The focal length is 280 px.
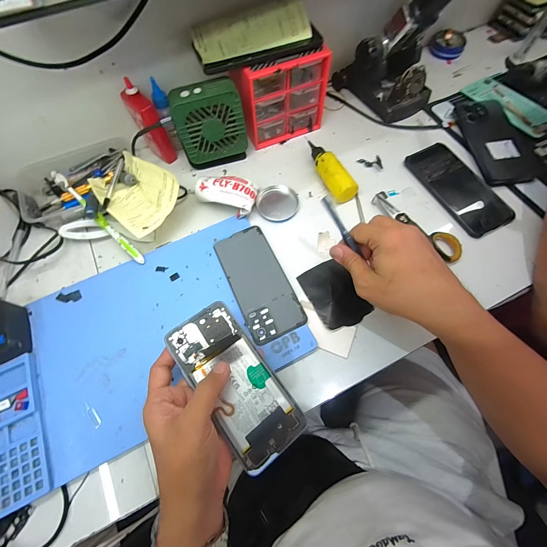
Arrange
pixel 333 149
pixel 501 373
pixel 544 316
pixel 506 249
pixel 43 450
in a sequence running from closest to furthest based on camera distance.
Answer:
pixel 501 373
pixel 43 450
pixel 544 316
pixel 506 249
pixel 333 149

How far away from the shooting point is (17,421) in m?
0.305

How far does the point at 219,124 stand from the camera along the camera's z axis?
0.403 meters

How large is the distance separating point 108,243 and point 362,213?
38.5cm

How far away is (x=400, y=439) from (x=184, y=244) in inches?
17.87

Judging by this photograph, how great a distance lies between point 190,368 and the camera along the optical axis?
28.6 cm

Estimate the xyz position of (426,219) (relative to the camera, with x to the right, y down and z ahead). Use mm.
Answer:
(233, -83, 421)

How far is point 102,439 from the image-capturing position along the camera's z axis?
300mm

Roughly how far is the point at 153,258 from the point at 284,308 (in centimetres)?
20.0

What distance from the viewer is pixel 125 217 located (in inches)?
14.63

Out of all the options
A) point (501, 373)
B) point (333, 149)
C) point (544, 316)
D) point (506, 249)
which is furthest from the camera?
point (333, 149)

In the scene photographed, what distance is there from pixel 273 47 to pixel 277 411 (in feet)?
1.504

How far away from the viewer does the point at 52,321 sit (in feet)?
1.160

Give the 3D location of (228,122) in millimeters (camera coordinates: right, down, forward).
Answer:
(-66, -222, 405)

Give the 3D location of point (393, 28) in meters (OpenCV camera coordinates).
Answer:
(0.183, -0.374, 0.422)

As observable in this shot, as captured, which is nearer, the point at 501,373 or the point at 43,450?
the point at 501,373

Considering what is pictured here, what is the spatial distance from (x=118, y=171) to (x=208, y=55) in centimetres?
21.0

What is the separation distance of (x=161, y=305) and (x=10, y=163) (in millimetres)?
316

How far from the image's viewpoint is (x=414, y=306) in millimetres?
259

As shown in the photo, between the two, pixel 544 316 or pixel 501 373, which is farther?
pixel 544 316

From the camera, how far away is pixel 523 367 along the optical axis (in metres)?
0.253

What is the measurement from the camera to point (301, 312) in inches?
13.79

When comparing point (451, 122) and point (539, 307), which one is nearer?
point (539, 307)
